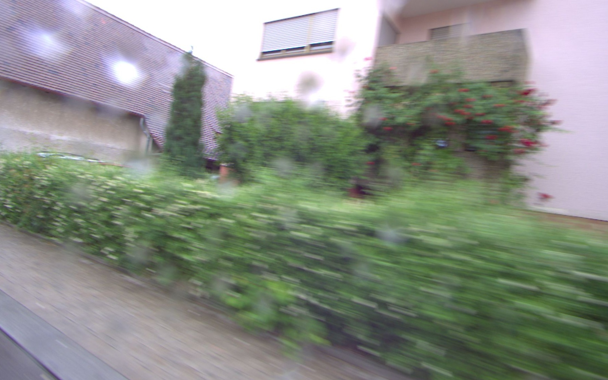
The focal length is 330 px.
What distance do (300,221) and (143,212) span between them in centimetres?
242

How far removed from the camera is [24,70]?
12.5m

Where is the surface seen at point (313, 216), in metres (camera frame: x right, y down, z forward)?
(0.09, 0.23, 3.01)

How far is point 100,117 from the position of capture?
14905 mm

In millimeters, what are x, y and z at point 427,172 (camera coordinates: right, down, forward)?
(3049, -410, 8274)

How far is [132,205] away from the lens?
450 centimetres

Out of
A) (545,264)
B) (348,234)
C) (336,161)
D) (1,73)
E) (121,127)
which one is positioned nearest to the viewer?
(545,264)

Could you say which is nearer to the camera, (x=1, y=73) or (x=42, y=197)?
(x=42, y=197)

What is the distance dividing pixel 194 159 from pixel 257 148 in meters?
1.39

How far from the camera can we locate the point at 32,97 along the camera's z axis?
1281 centimetres

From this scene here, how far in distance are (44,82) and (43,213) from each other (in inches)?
386

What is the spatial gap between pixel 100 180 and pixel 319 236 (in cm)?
352

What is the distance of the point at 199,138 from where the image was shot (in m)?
7.46

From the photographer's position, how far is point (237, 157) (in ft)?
26.1

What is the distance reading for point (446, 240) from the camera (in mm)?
2476

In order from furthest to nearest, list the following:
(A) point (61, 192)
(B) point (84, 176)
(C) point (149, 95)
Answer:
1. (C) point (149, 95)
2. (A) point (61, 192)
3. (B) point (84, 176)

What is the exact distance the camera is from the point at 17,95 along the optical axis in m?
12.5

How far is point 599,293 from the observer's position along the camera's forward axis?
6.84ft

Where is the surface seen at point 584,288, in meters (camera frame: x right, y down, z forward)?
(1.74, 0.59, 2.08)

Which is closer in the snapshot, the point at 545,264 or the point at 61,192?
the point at 545,264

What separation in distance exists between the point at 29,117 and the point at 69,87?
1.83 metres

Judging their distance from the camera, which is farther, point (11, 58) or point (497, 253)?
point (11, 58)

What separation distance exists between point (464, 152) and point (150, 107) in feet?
48.4
